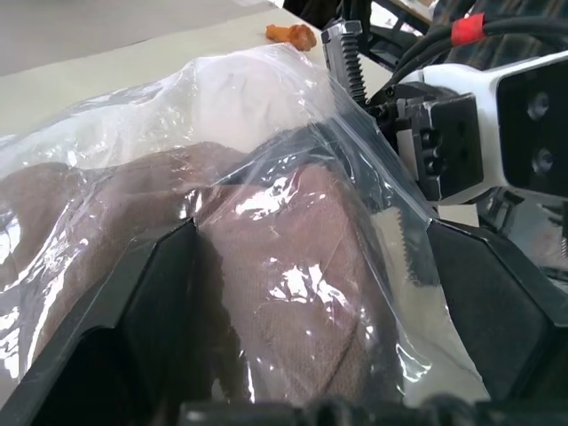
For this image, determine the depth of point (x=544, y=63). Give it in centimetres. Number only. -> 11.3
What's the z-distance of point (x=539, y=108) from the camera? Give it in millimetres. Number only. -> 114
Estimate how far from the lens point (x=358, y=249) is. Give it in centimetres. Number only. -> 9.1
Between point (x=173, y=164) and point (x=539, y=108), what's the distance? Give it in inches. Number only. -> 4.9
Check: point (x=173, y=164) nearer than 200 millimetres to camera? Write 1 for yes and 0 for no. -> 1
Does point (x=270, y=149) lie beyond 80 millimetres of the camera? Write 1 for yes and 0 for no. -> 1
